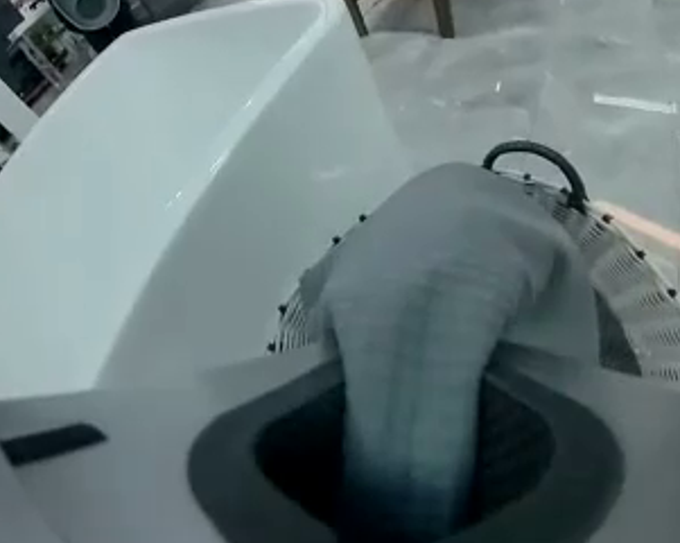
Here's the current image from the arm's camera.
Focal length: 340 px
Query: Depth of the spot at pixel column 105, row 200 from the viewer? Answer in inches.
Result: 31.4
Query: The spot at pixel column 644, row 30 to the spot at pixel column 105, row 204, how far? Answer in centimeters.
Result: 179.8
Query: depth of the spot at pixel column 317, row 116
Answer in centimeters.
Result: 33.5
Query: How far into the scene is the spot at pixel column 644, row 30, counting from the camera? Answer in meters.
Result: 0.688
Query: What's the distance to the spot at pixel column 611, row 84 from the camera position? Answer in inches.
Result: 27.7
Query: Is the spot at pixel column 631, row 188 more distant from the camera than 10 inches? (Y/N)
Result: Y
